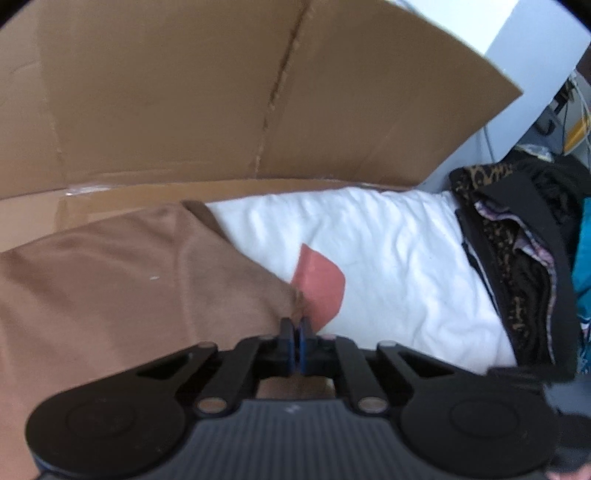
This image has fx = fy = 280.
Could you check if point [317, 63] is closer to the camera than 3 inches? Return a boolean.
false
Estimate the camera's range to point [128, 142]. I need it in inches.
8.0 inches
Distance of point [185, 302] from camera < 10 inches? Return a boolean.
true
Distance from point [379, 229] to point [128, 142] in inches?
10.2 inches
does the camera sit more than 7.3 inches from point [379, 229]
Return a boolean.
true
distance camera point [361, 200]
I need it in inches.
10.8 inches
